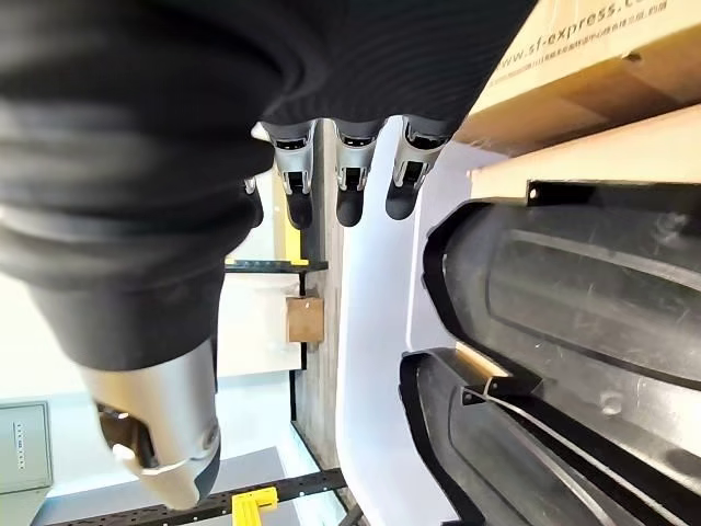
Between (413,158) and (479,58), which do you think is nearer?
(479,58)

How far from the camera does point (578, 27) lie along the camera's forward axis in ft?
0.590

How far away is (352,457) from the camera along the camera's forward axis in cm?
41.2

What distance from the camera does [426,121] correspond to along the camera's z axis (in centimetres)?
10.6

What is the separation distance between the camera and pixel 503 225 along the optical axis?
0.898ft

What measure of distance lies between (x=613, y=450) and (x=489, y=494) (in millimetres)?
127

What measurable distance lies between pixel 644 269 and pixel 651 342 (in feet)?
0.130

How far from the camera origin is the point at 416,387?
1.265ft

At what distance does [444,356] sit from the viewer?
1.100 feet

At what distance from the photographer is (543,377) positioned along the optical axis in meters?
0.247

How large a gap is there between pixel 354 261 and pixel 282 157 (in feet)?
0.859

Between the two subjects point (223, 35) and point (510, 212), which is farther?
point (510, 212)

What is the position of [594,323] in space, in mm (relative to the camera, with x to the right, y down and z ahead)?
(160, 27, 213)

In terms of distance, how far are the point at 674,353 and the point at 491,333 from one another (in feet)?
0.405

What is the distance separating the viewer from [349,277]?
39.9 centimetres

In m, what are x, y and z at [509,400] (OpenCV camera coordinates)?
(0.126, 0.087, 0.250)

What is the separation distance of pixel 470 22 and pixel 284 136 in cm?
7.9

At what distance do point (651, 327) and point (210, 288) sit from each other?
0.751 ft

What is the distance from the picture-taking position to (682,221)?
169 mm

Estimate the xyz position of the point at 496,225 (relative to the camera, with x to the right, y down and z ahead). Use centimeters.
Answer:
(13.1, -4.4, 28.0)

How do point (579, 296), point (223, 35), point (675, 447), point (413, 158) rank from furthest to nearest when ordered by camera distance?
point (579, 296) > point (675, 447) > point (413, 158) > point (223, 35)

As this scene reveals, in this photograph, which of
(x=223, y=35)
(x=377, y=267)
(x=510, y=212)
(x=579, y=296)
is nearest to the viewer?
(x=223, y=35)

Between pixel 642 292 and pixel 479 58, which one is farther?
pixel 642 292
